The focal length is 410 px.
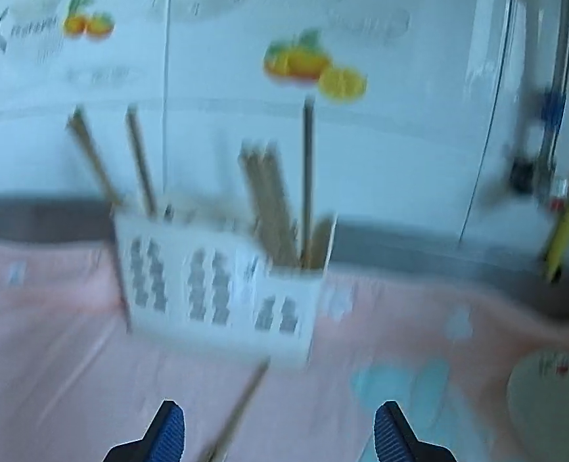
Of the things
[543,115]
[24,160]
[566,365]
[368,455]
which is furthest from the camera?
[24,160]

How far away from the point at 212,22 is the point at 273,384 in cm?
35.5

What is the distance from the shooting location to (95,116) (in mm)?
407

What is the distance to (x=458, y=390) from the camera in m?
0.367

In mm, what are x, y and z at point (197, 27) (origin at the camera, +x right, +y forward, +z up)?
(-83, 361, 207)

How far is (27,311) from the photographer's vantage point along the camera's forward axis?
15.78 inches

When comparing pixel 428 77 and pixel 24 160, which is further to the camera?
pixel 24 160

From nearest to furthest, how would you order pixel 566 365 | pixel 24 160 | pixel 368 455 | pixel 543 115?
pixel 368 455 < pixel 543 115 < pixel 566 365 < pixel 24 160

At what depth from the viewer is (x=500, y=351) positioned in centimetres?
39.9

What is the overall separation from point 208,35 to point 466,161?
0.942ft

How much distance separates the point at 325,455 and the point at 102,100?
0.417 m

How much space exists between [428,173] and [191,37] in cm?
27.4

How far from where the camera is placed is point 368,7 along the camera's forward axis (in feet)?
1.111

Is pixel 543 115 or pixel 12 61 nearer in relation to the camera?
pixel 543 115

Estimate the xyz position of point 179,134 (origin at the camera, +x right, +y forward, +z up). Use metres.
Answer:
(-0.108, 0.409, 0.104)

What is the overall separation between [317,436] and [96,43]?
0.447 meters

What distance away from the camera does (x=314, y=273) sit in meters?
0.337

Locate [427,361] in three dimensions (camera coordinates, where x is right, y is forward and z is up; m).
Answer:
(0.158, 0.406, -0.138)

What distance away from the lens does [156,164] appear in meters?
0.426

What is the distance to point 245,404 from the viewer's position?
1.080ft

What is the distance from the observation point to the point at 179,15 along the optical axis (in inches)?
14.03

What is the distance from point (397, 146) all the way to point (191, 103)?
21.1cm

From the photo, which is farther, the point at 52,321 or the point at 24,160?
the point at 24,160
